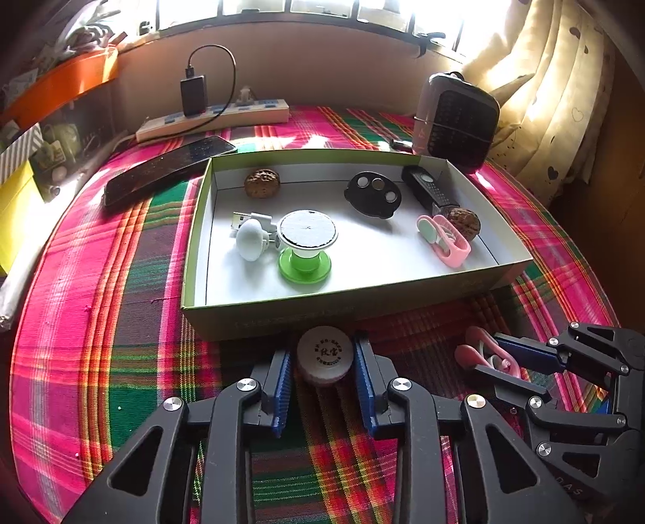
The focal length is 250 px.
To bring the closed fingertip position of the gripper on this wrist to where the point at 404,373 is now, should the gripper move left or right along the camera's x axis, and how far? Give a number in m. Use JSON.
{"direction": "right", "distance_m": 0.046}

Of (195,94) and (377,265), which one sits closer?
(377,265)

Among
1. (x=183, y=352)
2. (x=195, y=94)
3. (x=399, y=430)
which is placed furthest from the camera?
(x=195, y=94)

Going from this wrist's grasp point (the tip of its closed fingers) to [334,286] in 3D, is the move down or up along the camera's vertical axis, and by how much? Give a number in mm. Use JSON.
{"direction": "up", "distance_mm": 27}

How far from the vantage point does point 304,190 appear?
211mm

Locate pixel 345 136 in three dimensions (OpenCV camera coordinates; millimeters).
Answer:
(34, -203, 324)

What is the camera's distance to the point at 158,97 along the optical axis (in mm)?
344

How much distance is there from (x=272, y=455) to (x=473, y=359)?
0.119m

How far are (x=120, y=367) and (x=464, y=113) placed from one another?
41.2 centimetres

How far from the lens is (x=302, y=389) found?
4.56 inches

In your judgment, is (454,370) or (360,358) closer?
(360,358)

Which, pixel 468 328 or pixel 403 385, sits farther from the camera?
pixel 468 328

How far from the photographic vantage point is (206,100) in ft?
0.995

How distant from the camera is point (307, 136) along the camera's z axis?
301mm

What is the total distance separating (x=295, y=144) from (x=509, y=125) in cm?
59.3

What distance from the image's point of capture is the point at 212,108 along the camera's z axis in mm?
321

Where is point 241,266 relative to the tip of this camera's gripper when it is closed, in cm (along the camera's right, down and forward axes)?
(-5.2, -4.0, 2.4)

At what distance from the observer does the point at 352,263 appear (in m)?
0.168

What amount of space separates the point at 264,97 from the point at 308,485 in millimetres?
592

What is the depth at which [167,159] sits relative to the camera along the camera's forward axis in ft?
0.744

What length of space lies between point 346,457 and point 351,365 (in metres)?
0.047

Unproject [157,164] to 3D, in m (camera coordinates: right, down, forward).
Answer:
(-0.188, -0.125, 0.218)

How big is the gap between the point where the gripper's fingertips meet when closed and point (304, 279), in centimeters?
3.8

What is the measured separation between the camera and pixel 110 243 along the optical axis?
0.513 feet

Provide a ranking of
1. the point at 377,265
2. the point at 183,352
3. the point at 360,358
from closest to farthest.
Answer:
the point at 360,358 < the point at 183,352 < the point at 377,265

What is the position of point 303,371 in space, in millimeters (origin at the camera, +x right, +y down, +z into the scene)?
(-8, 44, 106)

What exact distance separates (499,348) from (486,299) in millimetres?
54
